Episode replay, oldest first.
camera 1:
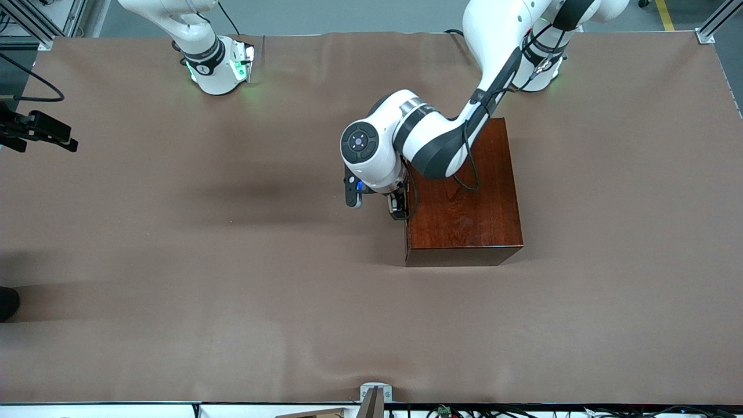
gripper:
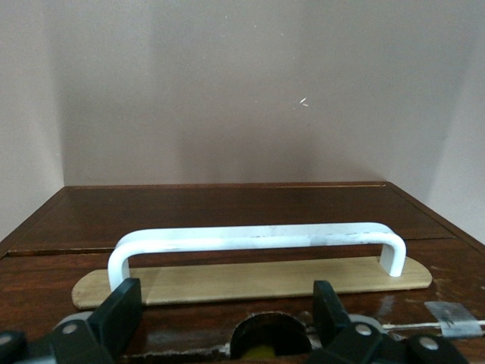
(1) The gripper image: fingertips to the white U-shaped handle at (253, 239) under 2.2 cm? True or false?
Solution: False
